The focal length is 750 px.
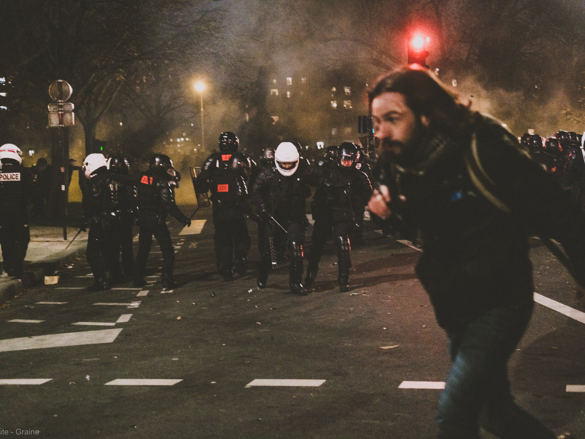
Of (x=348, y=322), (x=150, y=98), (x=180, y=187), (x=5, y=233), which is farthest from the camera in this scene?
(x=150, y=98)

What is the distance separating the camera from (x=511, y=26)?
30.1 metres

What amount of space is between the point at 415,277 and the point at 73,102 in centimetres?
1659

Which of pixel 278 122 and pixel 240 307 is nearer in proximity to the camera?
pixel 240 307

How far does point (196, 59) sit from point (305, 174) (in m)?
17.6

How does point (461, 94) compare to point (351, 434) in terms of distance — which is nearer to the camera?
point (461, 94)

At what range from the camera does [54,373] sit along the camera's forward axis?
5.40 meters

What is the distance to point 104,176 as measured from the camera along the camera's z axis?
9599 mm

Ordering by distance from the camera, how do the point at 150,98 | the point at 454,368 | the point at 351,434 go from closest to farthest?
the point at 454,368, the point at 351,434, the point at 150,98

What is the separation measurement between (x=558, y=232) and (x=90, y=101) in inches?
1087

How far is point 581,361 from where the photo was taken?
5.28 m

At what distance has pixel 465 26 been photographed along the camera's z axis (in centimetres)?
3099

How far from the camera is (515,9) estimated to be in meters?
30.1

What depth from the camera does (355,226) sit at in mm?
8760

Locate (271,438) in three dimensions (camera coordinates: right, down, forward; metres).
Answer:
(-0.11, 1.13, 3.86)

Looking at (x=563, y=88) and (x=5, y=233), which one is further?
(x=563, y=88)

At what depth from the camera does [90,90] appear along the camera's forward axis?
78.7 feet

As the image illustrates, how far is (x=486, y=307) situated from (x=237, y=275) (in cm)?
808

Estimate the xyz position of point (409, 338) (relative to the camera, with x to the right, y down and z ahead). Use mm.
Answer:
(972, 991, 6203)

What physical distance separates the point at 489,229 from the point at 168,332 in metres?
4.83

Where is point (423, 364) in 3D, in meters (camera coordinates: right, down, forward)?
(0.93, 1.03, 5.31)

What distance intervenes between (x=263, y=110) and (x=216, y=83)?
72.8 ft

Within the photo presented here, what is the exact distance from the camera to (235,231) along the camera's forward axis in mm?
10406
